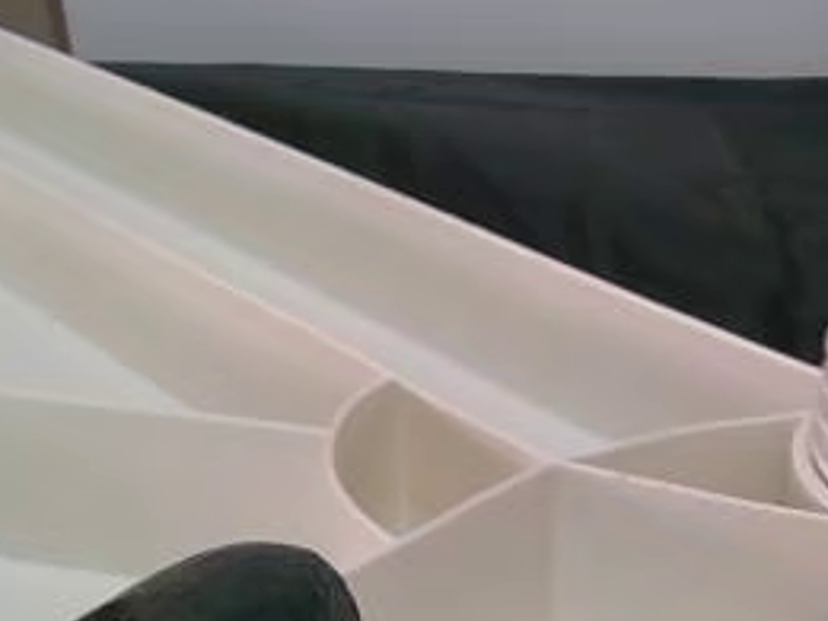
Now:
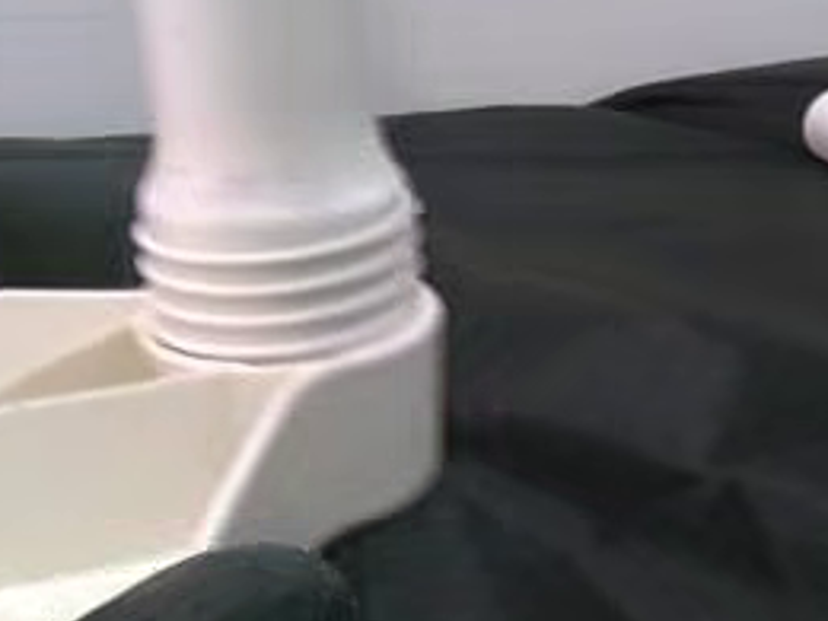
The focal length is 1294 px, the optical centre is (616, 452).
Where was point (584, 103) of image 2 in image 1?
out of view
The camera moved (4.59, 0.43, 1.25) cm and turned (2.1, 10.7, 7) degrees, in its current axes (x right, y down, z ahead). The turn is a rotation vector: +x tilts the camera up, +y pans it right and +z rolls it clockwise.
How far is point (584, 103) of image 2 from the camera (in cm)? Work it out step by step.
In image 1: out of view, so can't triangulate
Depth by eye ≈ 54.2 cm
